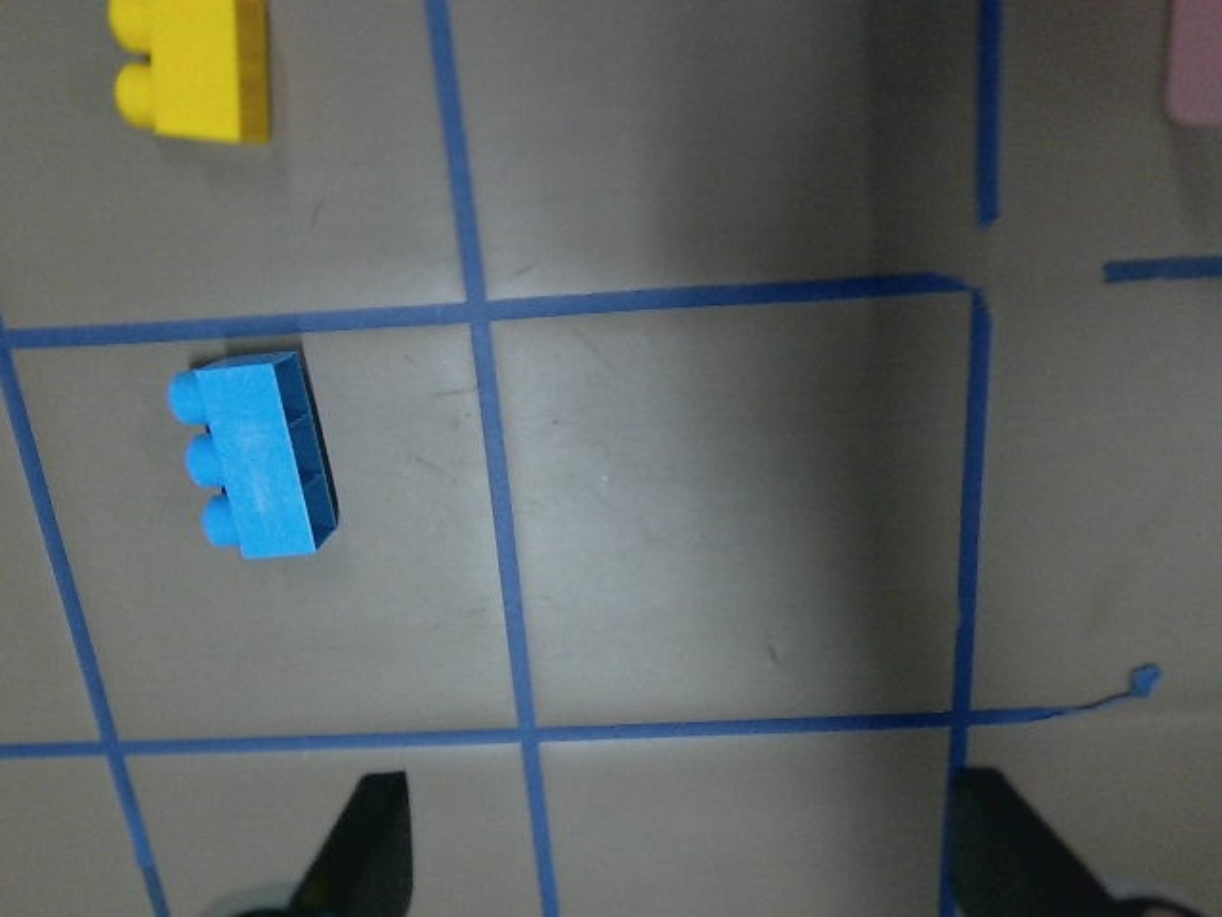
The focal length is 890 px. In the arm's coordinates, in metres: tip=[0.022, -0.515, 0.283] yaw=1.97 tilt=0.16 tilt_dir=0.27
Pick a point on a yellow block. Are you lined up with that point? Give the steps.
Yellow block: at (201, 85)
Going straight down, the gripper lands at: (655, 421)
Offset right in the image ≈ -0.190 m
Offset up in the image ≈ 0.156 m
Image right, in the arm's axes = (cos(yaw), sin(yaw)) = (cos(1.97), sin(1.97)) = (-0.389, 0.921)
Image up, in the arm's axes = (-sin(yaw), cos(yaw)) = (-0.921, -0.389)
Move = offset right × image right + offset up × image up = -0.190 × (-0.389, 0.921) + 0.156 × (-0.921, -0.389) = (-0.070, -0.236) m
Goal = tip + move = (0.022, -0.515) + (-0.070, -0.236) = (-0.048, -0.751) m
Distance to move = √((-0.070)² + (-0.236)²) = 0.246 m
Lined up (within 0.02 m)? 0.246 ≥ 0.02, so no
